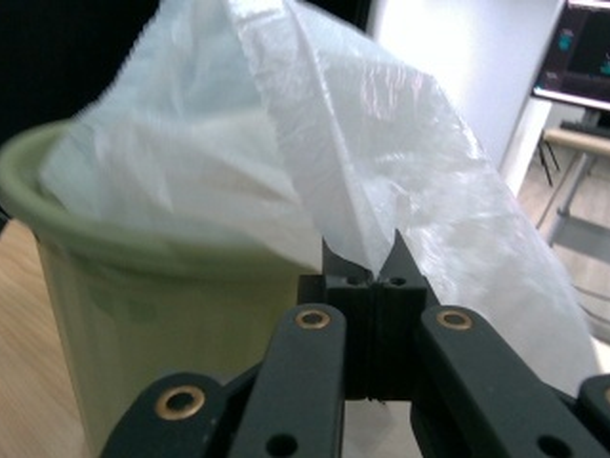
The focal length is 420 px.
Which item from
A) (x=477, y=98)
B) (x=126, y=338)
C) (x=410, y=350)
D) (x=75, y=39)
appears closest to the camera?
(x=410, y=350)

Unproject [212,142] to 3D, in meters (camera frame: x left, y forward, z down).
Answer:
(0.031, 0.139, -0.029)

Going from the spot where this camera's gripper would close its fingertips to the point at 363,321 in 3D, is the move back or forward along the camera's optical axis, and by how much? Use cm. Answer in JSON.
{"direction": "back", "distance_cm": 3.2}

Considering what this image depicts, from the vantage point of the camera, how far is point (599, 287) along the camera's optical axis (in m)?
1.968

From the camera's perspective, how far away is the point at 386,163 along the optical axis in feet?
0.441

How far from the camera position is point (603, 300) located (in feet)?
6.054

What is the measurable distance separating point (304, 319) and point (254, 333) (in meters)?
0.110

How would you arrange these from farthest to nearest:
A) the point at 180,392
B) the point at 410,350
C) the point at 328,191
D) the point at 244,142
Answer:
1. the point at 244,142
2. the point at 328,191
3. the point at 410,350
4. the point at 180,392

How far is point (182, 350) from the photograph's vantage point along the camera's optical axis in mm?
175

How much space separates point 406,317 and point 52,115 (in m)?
1.334

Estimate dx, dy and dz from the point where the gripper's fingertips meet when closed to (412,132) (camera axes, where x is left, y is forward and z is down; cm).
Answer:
(-2.5, 3.3, -4.0)

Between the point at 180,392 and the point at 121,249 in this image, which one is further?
the point at 121,249

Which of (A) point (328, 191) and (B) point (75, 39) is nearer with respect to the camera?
(A) point (328, 191)

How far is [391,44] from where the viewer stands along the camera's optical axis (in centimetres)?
174.3

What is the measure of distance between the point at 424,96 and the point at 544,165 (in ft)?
14.486

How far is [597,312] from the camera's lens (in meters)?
1.759

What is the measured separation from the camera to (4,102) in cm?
106.2

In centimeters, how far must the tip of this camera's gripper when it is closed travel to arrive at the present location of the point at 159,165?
7.7

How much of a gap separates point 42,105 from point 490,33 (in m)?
1.521

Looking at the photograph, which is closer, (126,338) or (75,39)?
(126,338)

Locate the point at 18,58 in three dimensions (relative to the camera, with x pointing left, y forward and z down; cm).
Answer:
(70.5, 104.0, -42.0)

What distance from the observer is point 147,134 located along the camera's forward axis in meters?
0.146

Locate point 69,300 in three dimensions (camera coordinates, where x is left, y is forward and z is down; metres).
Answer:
(0.102, 0.183, 0.031)

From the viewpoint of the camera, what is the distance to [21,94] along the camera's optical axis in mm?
1082

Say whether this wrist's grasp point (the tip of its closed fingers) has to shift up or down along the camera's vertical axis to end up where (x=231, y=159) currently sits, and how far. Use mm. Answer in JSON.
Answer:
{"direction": "up", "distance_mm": 29}

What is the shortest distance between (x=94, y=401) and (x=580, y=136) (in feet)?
5.317
